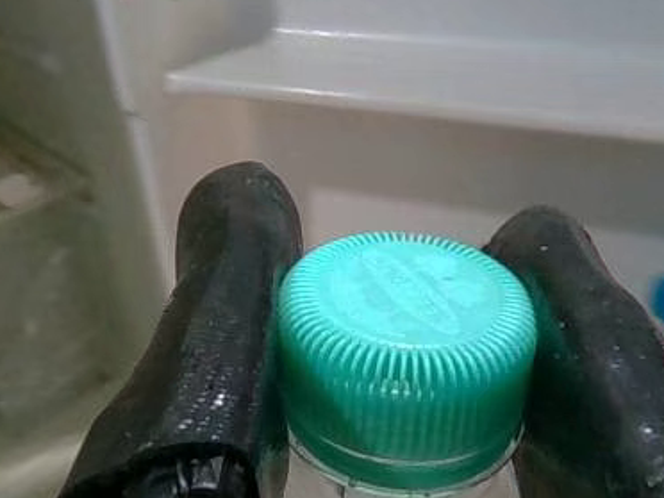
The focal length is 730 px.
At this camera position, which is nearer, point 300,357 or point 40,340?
point 300,357

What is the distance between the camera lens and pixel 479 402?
0.233 feet

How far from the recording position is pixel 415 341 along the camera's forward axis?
0.232 feet

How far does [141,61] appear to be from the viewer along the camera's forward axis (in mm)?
365

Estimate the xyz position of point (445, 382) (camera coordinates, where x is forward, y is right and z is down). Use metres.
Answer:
(0.069, 0.011, 0.013)

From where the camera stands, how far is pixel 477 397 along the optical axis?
0.07 metres

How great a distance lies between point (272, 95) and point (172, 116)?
2.65 inches

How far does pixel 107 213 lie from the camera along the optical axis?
1.925 ft

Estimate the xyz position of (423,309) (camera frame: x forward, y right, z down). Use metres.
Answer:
(0.075, 0.010, 0.006)

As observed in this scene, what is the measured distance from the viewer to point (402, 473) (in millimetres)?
74

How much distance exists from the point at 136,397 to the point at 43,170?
1.863 feet

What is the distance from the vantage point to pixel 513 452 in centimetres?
8.2

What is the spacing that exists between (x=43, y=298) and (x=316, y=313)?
611 mm

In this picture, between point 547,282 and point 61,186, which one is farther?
point 61,186

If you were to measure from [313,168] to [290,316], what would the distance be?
1.170 ft

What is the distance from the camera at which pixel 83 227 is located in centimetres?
62.0

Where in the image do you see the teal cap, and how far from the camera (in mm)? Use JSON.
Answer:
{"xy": [406, 327], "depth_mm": 73}

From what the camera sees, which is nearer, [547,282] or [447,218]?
[547,282]
